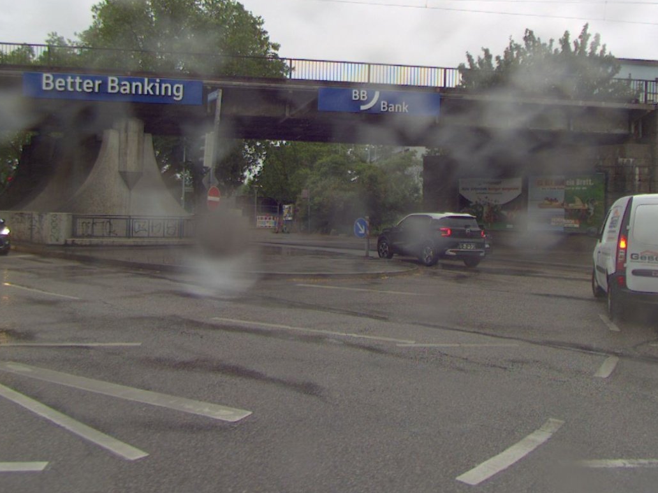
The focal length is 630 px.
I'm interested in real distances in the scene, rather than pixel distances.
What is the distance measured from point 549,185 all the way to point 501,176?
2.51 meters

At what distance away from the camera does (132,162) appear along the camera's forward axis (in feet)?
79.9

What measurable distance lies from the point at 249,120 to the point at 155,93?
6.13m

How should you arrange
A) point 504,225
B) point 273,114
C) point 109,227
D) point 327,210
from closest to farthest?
point 109,227 < point 273,114 < point 504,225 < point 327,210

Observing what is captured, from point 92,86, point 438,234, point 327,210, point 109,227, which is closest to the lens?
point 438,234

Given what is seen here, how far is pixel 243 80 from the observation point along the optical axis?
79.2ft

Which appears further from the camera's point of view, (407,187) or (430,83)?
(407,187)

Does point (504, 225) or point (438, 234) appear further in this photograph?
point (504, 225)

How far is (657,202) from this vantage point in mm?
8493

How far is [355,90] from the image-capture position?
81.4 ft

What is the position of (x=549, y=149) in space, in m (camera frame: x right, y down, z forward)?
(10.37, -4.42, 29.84)

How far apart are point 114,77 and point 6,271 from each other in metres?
11.8

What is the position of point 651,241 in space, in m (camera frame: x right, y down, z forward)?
(4.24, -0.08, 8.50)

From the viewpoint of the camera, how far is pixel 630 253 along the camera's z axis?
339 inches

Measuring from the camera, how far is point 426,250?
63.2ft

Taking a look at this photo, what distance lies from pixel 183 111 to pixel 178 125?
4.12 meters

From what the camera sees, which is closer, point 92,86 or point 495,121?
point 92,86

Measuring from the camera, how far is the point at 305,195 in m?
43.9

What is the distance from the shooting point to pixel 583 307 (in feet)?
33.3

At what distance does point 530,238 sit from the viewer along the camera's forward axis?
30711mm

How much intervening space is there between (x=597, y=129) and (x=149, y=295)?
25347mm

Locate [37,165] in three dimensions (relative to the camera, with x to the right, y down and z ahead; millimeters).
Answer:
(-14725, -3887, 30804)

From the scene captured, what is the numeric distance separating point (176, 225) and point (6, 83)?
28.0ft
